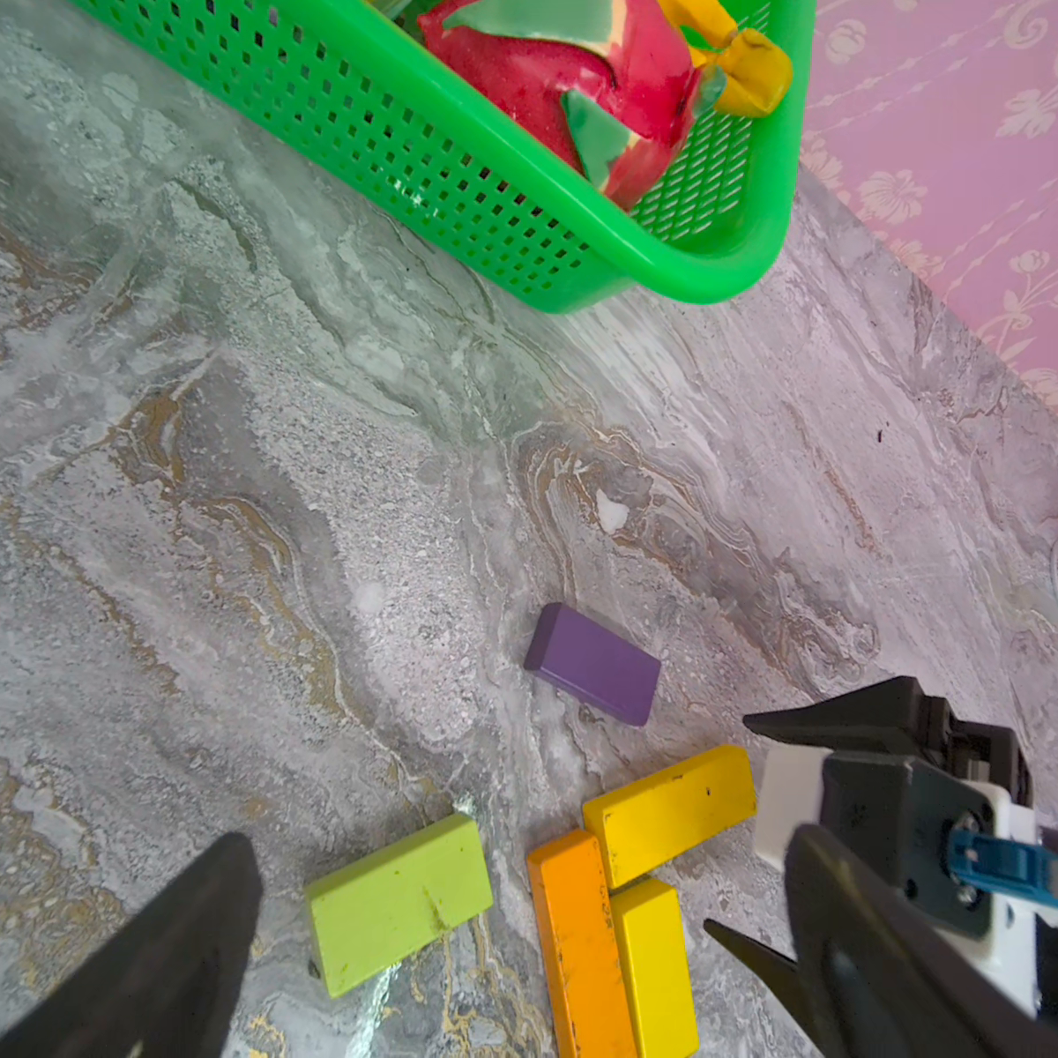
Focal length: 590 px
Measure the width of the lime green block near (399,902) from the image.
3.4 centimetres
